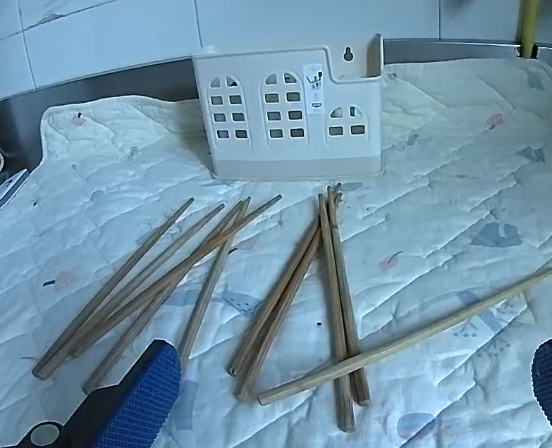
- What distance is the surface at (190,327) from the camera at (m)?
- Depth: 0.299 m.
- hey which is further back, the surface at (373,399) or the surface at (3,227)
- It would be the surface at (3,227).
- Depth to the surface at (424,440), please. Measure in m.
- Approximately 0.200 m.
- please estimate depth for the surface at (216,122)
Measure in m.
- I'd estimate 0.458 m.
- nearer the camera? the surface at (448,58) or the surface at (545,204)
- Closer: the surface at (545,204)
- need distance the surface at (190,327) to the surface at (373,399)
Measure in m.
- 0.137 m
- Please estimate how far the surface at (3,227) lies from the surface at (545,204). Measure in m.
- It comes to 0.623 m.
